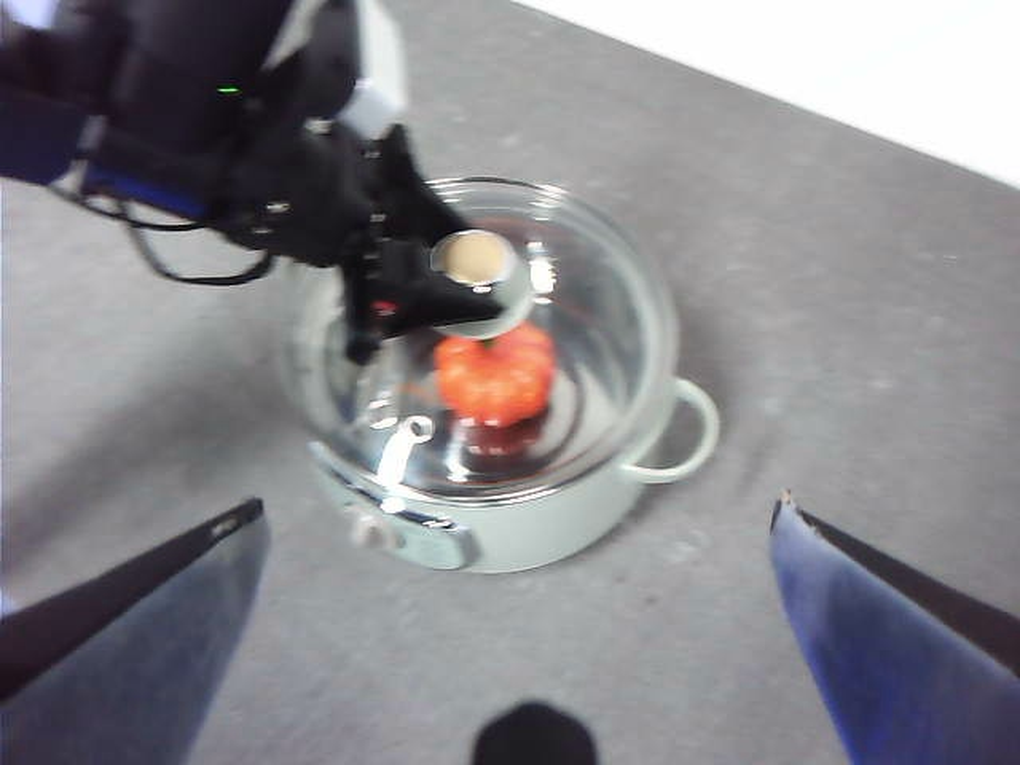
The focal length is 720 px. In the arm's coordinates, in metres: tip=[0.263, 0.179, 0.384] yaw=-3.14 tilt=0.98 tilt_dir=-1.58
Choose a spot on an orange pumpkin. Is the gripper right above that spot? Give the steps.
Orange pumpkin: pixel (494, 381)
Where the gripper would land: below the picture
Error right in the picture ≈ -0.013 m
Error up in the picture ≈ 0.204 m
Picture right, in the arm's axes = (cos(yaw), sin(yaw)) = (cos(-3.14), sin(-3.14)) = (-1.000, -0.002)
Picture up, in the arm's axes = (-sin(yaw), cos(yaw)) = (0.002, -1.000)
Move = error right · picture right + error up · picture up = -0.013 · (-1.000, -0.002) + 0.204 · (0.002, -1.000) = (0.013, -0.204) m
Goal = tip + move = (0.263, 0.179) + (0.013, -0.204) = (0.276, -0.025) m
Length of the move = √(0.013² + (-0.204)²) = 0.204 m
Lined up (within 0.02 m)? 0.204 ≥ 0.02, so no
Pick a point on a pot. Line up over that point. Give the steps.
Pot: pixel (440, 493)
Where the gripper would land: below the picture
Error right in the picture ≈ -0.040 m
Error up in the picture ≈ 0.114 m
Picture right, in the arm's axes = (cos(yaw), sin(yaw)) = (cos(-3.14), sin(-3.14)) = (-1.000, -0.002)
Picture up, in the arm's axes = (-sin(yaw), cos(yaw)) = (0.002, -1.000)
Move = error right · picture right + error up · picture up = -0.040 · (-1.000, -0.002) + 0.114 · (0.002, -1.000) = (0.040, -0.114) m
Goal = tip + move = (0.263, 0.179) + (0.040, -0.114) = (0.303, 0.065) m
Length of the move = √(0.040² + (-0.114)²) = 0.121 m
Lined up before moving (within 0.02 m)? 0.121 ≥ 0.02, so no
